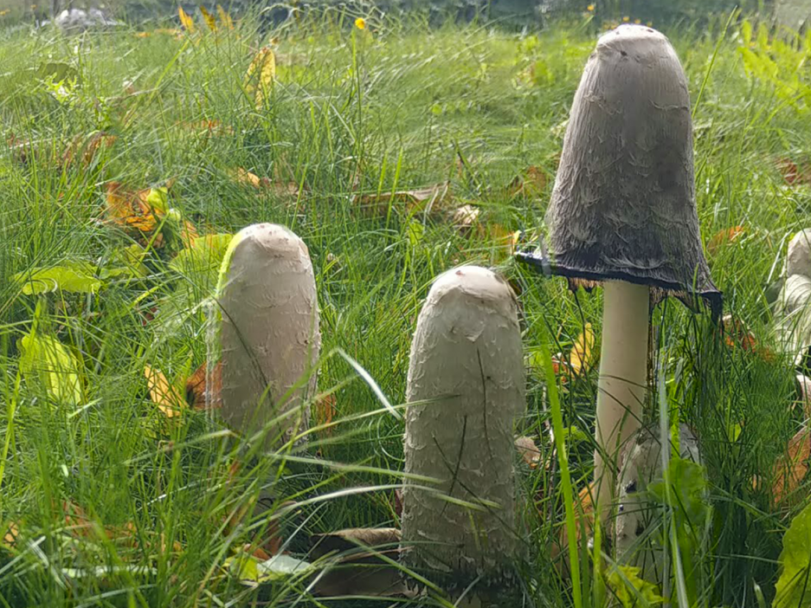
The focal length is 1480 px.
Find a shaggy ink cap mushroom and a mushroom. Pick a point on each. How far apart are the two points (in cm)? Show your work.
Shaggy ink cap mushroom: pixel (465, 436), depth ≈ 53.2 cm
Mushroom: pixel (627, 216), depth ≈ 55.9 cm
Difference across the image ≈ 10.1 cm
Depth difference = 55.9 − 53.2 = 2.7 cm
Distance = √(difference across the image² + depth difference²) = √(10.1² + 2.7²) = 10.5 cm
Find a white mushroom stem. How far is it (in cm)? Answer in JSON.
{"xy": [621, 380], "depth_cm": 59.3}
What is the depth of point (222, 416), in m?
0.60
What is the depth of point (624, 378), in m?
0.59
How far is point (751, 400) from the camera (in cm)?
61.4
